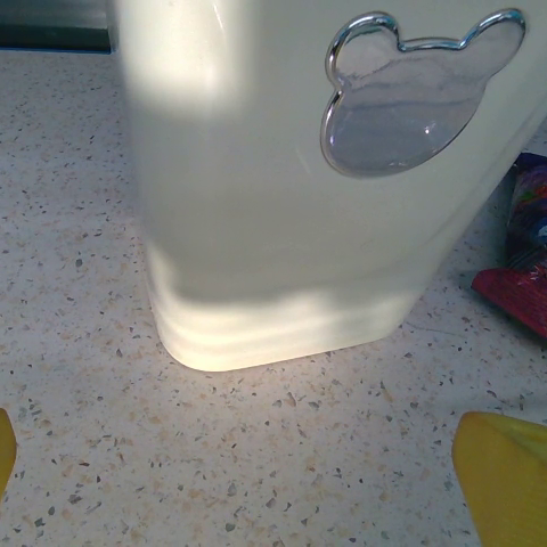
Input: How should I move — left/right, up/down — so the gripper aims at the cream knife block at [317, 171]? Report lengths in m.
Output: 0.021 metres to the right, 0.044 metres up.
Input: what sideways move puts the gripper in line with the pink-purple snack packet at [544, 267]? Report lengths in m.
Output: 0.134 metres to the right.
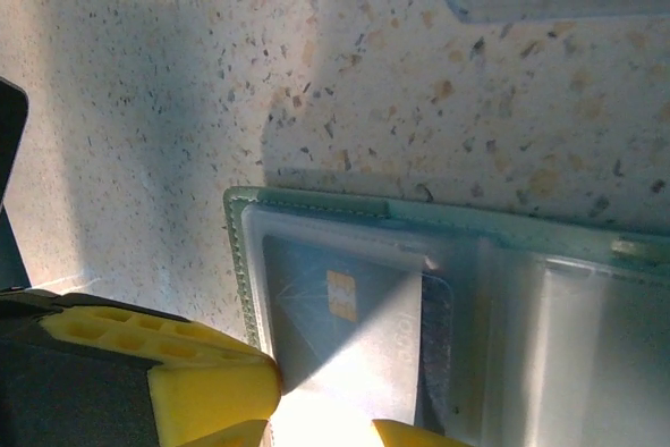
Input: How should I move — left/right, up/down — so the gripper aims at the blue-grey credit card at [329, 308]? Report lengths in m.
Output: 0.002 metres to the right, 0.020 metres up.
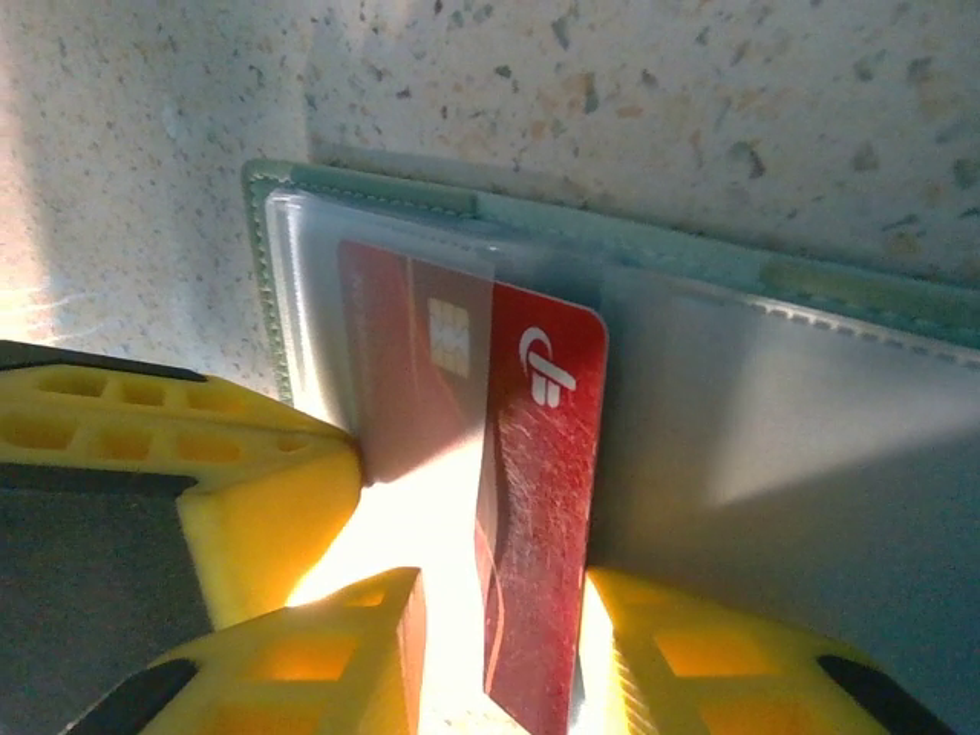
Input: How should I move — left/right, up/down — so the gripper aims at the red card? Report lengths in m.
Output: 0.007 metres to the right, 0.012 metres up.
